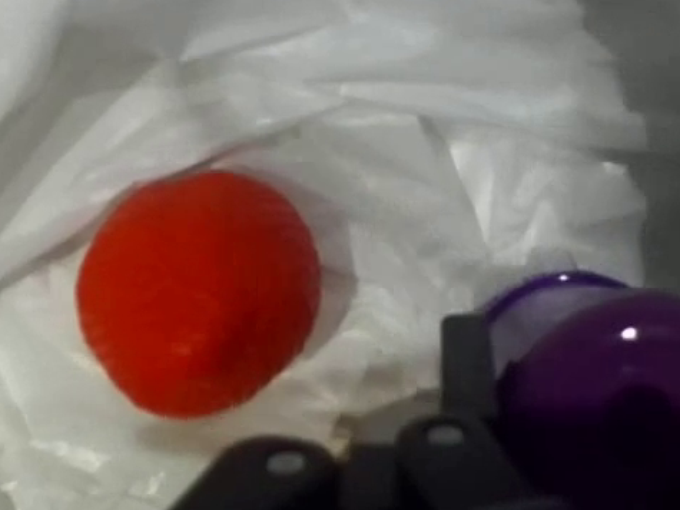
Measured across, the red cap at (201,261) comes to 44 millimeters.
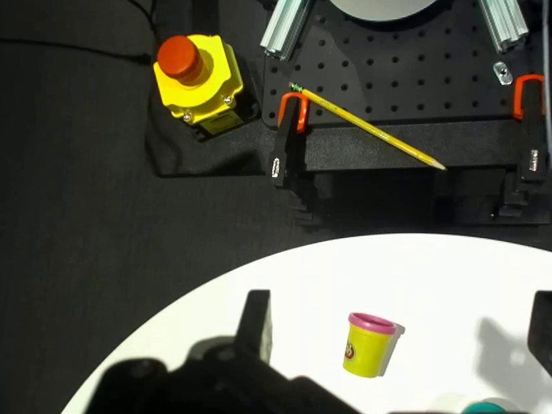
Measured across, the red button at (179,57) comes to 45 millimeters.
